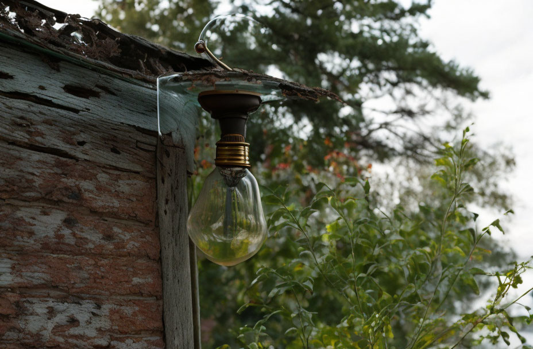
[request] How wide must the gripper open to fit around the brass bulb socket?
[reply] Somewhere near 1.5 inches.
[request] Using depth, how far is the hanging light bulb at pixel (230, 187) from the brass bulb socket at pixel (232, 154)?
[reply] Roughly 1.7 inches in a straight line.
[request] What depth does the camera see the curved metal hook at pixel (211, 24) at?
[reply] It's roughly 39.5 inches from the lens.
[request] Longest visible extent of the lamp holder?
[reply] It comes to about 3.6 inches.
